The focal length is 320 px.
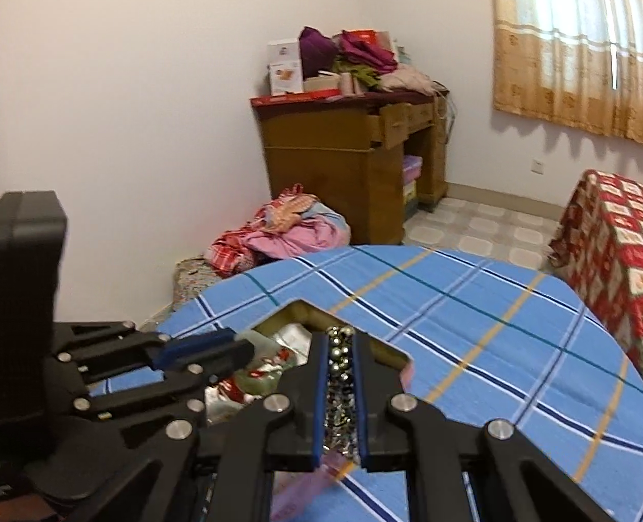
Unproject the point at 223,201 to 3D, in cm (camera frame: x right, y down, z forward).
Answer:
(-43.7, -26.3, 134.8)

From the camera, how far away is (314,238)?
4.110ft

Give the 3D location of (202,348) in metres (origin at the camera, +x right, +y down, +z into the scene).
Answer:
(-0.068, 0.050, 0.167)

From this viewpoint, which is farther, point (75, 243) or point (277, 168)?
point (277, 168)

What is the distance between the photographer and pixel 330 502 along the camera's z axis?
18.2 centimetres

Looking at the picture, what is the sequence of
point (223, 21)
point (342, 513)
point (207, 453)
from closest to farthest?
point (207, 453)
point (342, 513)
point (223, 21)

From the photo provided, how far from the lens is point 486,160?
1.883 metres

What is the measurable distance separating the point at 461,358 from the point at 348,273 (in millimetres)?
191

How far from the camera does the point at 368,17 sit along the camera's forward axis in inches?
69.85

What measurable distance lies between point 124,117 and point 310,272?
96.7 centimetres

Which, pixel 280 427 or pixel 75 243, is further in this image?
pixel 75 243

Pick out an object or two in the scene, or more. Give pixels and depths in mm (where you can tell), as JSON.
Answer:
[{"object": "chain", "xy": [339, 389]}, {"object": "tin", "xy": [304, 312], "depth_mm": 333}]

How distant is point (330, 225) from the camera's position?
4.190 feet

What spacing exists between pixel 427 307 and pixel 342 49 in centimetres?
143.1

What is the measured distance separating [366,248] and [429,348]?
0.687 feet

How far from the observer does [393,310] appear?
1.156 feet

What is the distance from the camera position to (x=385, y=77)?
135.8cm

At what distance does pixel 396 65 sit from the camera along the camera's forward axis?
1.394m
